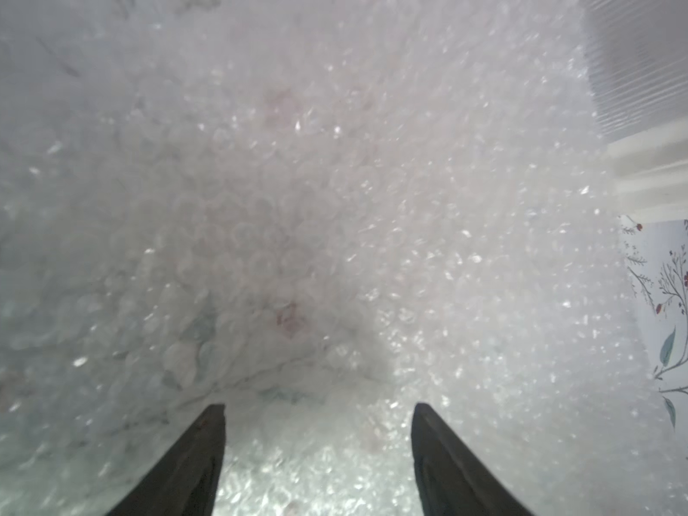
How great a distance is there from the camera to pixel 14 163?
7.7 cm

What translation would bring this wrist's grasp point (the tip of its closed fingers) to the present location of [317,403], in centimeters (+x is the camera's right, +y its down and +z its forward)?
(-0.5, 0.2, 1.4)

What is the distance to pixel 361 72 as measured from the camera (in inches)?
4.66

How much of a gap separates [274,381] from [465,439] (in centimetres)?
9.4

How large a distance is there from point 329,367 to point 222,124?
9.3 cm

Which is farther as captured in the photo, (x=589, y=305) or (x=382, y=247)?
(x=589, y=305)

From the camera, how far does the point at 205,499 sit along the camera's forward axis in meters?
0.078

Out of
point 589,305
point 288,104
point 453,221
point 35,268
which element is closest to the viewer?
point 35,268

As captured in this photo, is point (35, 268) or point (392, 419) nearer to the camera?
point (35, 268)

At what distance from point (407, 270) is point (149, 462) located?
11.1 centimetres

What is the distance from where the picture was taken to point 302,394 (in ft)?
0.354

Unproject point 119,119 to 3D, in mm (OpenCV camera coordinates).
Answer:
(-72, -41, 87)

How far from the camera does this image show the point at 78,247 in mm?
83

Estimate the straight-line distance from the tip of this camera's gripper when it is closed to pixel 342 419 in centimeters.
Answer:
2.1

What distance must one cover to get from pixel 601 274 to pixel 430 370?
12.9 centimetres

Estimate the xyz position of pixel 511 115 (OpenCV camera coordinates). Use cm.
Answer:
(8.3, -6.7, 14.8)

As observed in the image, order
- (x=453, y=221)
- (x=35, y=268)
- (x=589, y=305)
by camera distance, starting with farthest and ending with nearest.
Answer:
(x=589, y=305) > (x=453, y=221) > (x=35, y=268)

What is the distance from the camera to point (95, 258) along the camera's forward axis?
84 mm

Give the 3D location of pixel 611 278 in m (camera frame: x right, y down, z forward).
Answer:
(0.160, 0.011, 0.183)

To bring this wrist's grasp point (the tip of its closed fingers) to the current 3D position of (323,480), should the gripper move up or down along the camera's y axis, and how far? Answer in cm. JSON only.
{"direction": "down", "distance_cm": 3.0}

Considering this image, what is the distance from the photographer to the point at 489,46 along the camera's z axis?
0.468ft

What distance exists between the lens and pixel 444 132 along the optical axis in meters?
0.132

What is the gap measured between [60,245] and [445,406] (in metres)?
0.154

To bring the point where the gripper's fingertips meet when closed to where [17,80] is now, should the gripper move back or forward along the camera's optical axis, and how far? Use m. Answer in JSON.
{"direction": "back", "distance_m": 0.018}

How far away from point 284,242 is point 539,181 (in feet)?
0.449

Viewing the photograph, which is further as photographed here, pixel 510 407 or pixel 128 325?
pixel 510 407

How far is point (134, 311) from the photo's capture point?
8.8 centimetres
